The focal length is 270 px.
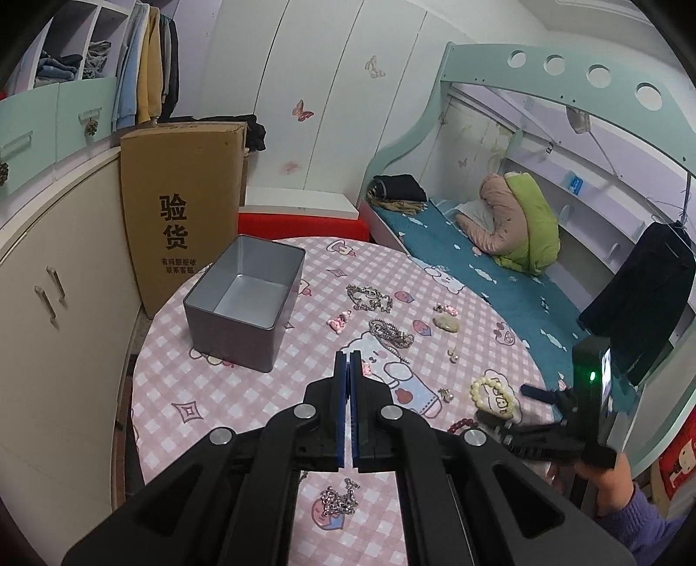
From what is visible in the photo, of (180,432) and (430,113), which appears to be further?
(430,113)

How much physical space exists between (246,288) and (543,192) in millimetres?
2058

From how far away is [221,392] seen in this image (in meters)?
0.227

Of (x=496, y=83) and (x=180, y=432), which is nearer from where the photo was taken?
(x=180, y=432)

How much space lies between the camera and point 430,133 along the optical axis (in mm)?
1546

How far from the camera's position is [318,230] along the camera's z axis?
1.420 meters

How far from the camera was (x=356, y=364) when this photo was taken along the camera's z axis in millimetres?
111

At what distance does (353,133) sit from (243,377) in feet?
5.240

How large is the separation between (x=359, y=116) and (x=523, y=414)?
1649 mm

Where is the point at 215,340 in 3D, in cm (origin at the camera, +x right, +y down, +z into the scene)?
(-13.2, 4.8, 23.7)

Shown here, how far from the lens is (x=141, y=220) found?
0.732 metres

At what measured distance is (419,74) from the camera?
48.85 inches

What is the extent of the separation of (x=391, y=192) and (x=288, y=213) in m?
0.611

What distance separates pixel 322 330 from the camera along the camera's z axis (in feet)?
1.076

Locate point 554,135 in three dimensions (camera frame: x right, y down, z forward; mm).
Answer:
(1515, -1161, 1297)

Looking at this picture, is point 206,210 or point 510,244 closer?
point 206,210

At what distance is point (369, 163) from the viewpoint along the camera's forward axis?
1.599 m

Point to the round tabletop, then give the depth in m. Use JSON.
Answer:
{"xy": [261, 392], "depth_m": 0.242}
